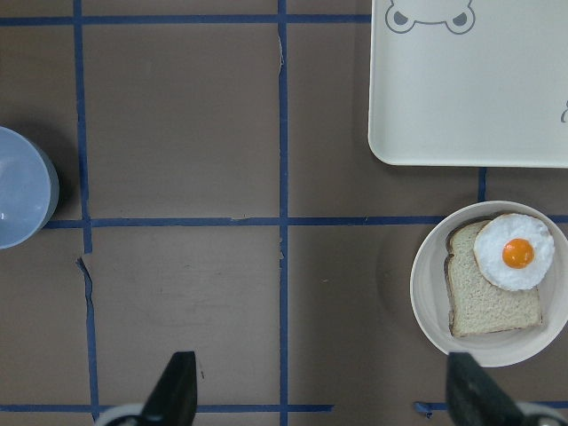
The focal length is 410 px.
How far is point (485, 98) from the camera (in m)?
0.486
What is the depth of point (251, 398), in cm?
51.7
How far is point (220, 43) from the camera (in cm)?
48.1
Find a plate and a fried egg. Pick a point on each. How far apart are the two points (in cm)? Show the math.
Plate: pixel (503, 348), depth ~ 49.8 cm
Fried egg: pixel (513, 246), depth ~ 47.3 cm
Offset across the image ~ 12.6 cm
Depth offset = 49.8 - 47.3 = 2.5 cm
Straight-line distance = sqrt(offset across the image**2 + depth offset**2) = sqrt(12.6**2 + 2.5**2) = 12.8 cm
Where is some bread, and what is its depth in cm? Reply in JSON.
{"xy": [482, 308], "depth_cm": 48.9}
